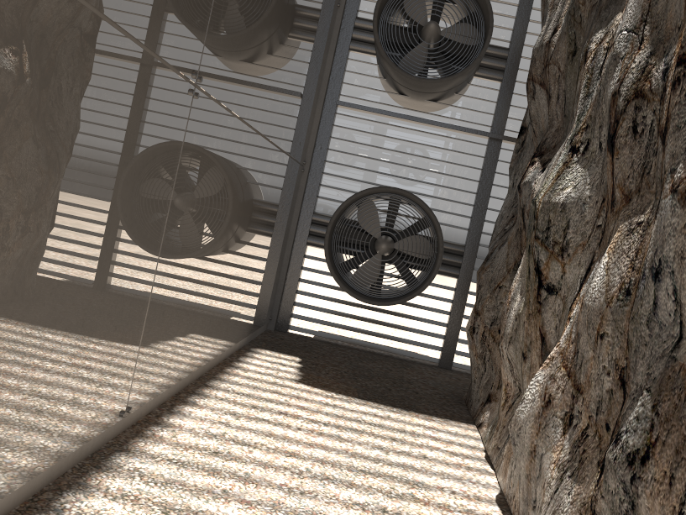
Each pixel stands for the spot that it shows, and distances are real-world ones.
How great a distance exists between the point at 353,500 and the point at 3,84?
3451mm

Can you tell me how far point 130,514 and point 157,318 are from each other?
5.67 feet

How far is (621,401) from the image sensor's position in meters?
3.89

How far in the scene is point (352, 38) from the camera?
1130cm

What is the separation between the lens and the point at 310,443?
20.1 ft

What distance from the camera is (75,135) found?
3579 mm

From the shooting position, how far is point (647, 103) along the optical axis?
14.1 ft

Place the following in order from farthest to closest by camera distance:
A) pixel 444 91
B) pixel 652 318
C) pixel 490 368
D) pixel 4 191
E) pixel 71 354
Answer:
pixel 444 91
pixel 490 368
pixel 71 354
pixel 652 318
pixel 4 191

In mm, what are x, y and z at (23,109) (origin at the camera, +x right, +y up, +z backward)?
(-1307, 604, -3068)

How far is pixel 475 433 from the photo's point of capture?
25.1 feet

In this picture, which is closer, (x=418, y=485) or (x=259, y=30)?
(x=418, y=485)

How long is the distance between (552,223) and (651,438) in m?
2.51

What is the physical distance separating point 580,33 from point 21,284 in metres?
5.53

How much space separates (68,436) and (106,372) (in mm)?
501

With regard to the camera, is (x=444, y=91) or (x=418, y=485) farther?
(x=444, y=91)

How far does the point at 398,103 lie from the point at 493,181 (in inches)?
73.7

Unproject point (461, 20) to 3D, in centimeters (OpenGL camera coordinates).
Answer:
(175, 349, -1089)

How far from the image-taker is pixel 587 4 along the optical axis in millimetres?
6645

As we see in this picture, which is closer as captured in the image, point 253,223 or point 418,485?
point 418,485

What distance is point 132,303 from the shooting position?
194 inches

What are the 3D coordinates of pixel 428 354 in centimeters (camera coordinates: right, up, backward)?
(132, -150, -1144)

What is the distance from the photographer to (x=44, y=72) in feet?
10.4

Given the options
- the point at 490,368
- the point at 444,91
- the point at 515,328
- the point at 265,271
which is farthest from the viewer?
the point at 444,91
